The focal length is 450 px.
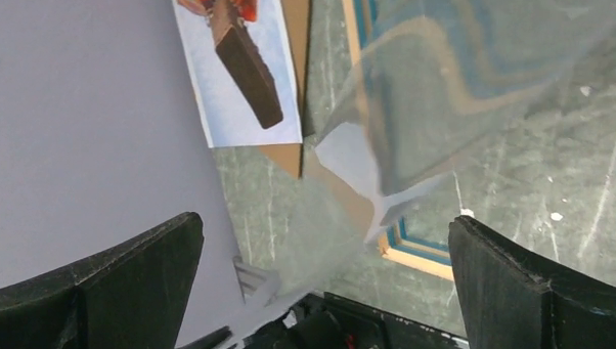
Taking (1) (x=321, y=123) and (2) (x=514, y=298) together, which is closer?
(2) (x=514, y=298)

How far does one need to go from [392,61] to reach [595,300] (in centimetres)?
35.2

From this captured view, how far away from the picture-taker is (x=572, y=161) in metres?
0.293

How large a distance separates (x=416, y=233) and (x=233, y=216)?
0.429 meters

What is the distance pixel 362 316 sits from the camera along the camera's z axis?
544 mm

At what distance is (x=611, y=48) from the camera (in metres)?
0.254

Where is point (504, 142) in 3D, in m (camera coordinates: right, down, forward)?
(0.152, -0.024, 0.330)

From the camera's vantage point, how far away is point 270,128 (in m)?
0.598

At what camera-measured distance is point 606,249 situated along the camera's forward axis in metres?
0.291

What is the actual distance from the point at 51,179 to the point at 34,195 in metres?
0.031

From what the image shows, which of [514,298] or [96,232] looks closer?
[514,298]

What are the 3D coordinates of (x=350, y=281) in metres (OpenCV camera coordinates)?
(0.055, 0.135, 0.560)

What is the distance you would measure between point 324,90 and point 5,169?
46.9 centimetres

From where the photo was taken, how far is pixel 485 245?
10.8cm

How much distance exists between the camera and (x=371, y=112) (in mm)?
437

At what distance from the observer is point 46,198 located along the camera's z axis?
0.669m

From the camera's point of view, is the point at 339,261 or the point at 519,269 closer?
the point at 519,269

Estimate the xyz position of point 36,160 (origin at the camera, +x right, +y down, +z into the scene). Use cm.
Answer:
(-38.7, -2.1, 66.2)

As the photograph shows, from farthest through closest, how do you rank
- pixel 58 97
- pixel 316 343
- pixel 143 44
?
pixel 143 44, pixel 58 97, pixel 316 343

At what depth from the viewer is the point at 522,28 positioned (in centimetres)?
29.5

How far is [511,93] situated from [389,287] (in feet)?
0.878

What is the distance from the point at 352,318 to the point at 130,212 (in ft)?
1.314

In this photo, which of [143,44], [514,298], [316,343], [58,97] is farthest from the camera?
[143,44]
